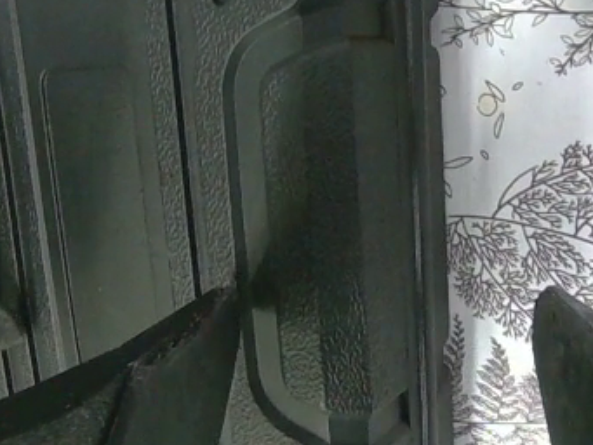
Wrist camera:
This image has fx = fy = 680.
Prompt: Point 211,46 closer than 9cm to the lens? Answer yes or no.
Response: no

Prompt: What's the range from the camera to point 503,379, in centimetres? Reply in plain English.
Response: Approximately 19.6cm.

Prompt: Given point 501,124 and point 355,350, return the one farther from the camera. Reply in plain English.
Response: The more distant is point 501,124.

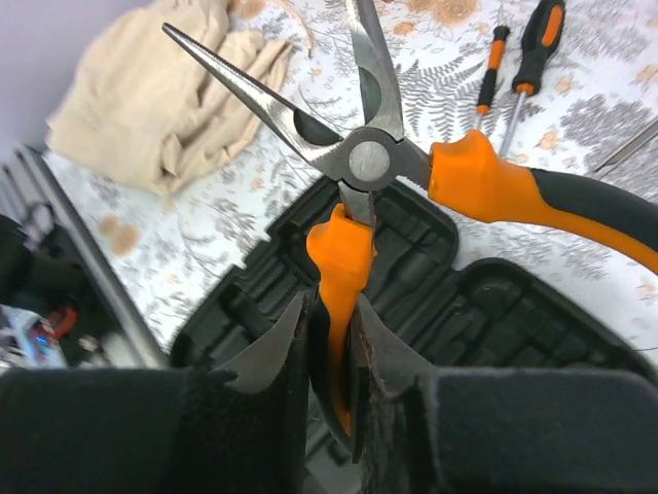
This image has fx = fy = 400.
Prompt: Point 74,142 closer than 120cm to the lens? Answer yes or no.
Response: yes

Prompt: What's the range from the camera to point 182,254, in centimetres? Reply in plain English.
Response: Approximately 43.0cm.

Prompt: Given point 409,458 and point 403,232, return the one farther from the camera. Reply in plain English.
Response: The more distant is point 403,232.

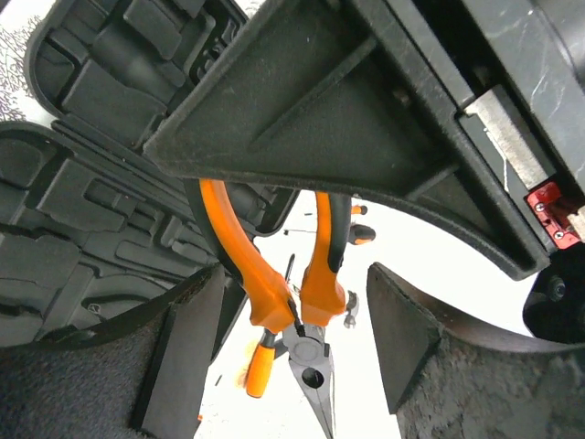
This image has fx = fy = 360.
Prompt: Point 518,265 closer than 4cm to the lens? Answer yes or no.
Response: no

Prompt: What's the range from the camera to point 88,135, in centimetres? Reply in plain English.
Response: Approximately 22.3cm.

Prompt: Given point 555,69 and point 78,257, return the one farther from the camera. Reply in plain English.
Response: The more distant is point 78,257.

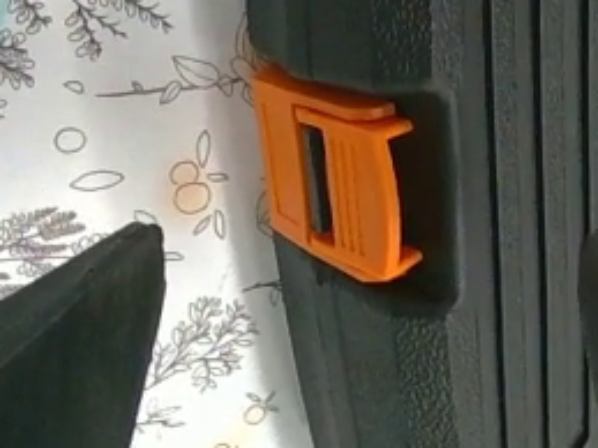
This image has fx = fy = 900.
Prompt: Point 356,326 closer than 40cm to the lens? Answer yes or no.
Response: yes

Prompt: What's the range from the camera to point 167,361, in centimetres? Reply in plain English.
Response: Approximately 22.7cm.

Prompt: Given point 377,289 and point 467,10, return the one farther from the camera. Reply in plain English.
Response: The more distant is point 377,289.

